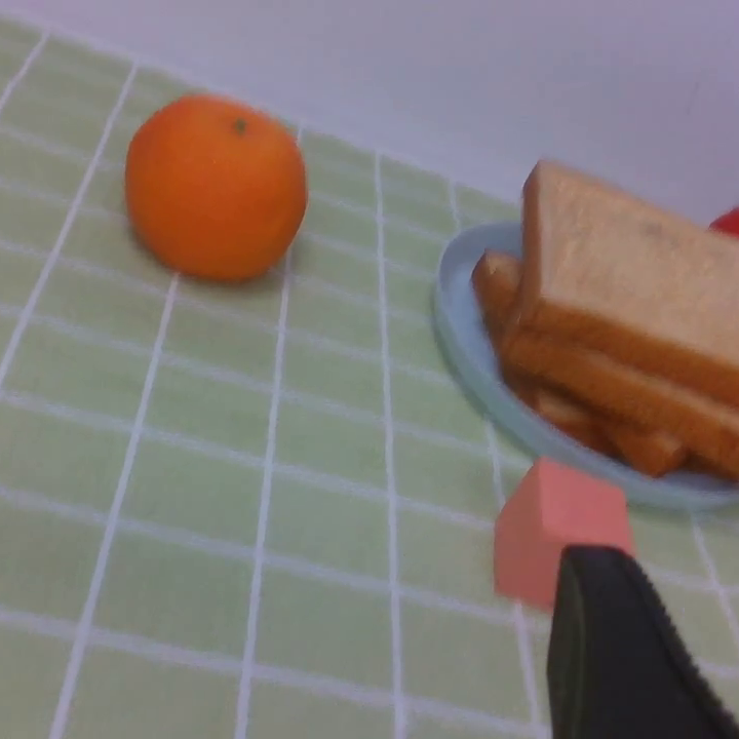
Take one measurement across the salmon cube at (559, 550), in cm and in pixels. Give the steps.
Actual span ≈ 4.9 cm
Endpoints: (536, 609), (589, 477)
Span in pixels = √((589 − 536)² + (609 − 477)²) = 142 px
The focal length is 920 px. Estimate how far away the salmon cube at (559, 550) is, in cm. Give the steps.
Depth = focal length × actual span ÷ span in pixels = 920 × 4.9 ÷ 142 = 31.7 cm
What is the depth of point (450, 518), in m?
0.336
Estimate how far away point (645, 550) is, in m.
0.364
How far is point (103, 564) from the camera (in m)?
0.266
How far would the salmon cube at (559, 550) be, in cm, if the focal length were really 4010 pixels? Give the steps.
Depth = focal length × actual span ÷ span in pixels = 4010 × 4.9 ÷ 142 = 138.4 cm
